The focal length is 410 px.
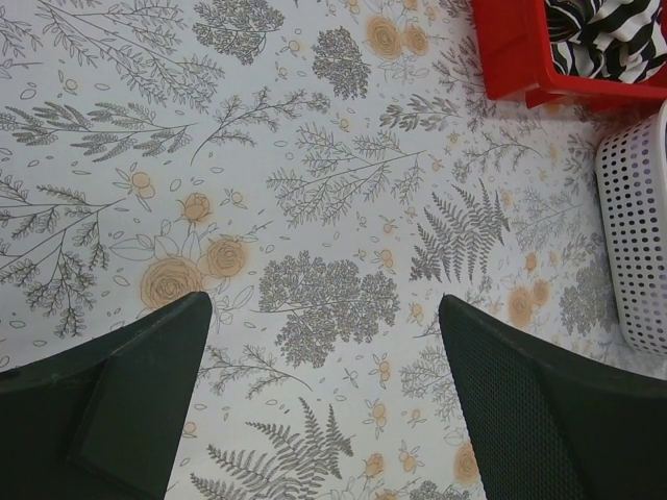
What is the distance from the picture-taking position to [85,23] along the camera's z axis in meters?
0.250

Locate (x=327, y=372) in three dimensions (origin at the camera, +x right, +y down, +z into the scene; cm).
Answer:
(0.2, 9.3, 32.1)

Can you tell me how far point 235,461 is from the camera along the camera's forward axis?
0.280 meters

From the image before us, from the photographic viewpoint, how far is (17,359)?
22.3 cm

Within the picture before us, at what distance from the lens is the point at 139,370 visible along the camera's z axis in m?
0.096

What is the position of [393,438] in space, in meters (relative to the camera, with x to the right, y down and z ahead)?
(0.058, 0.158, 0.349)

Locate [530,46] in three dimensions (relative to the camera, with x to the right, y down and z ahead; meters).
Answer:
(0.191, -0.193, 0.375)

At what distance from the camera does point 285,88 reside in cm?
31.8

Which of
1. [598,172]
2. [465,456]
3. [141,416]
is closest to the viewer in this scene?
[141,416]

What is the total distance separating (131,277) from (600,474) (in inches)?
9.95

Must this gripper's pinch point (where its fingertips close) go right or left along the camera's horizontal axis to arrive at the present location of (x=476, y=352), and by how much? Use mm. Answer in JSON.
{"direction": "right", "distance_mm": 42}

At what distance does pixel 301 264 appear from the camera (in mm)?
315

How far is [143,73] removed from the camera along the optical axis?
265mm

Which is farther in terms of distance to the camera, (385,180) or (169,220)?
(385,180)

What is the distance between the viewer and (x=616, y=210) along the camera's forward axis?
20.44 inches

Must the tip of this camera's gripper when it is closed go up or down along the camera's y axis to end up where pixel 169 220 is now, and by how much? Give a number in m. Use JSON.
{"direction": "up", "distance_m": 0.040}

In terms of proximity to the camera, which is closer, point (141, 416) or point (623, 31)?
point (141, 416)

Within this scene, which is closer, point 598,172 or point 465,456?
point 465,456

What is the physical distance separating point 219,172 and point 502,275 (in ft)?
1.032

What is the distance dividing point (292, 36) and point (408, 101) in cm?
12.3

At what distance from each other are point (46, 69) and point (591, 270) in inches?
23.74

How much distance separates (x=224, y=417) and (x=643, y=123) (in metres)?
0.572

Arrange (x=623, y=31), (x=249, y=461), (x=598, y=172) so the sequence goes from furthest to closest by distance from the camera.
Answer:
(x=598, y=172), (x=623, y=31), (x=249, y=461)

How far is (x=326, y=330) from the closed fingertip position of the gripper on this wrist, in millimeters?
179

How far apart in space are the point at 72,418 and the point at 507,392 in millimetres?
88

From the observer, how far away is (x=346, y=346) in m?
0.331

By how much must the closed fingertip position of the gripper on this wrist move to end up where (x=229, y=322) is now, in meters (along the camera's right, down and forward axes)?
(-0.065, 0.030, 0.135)
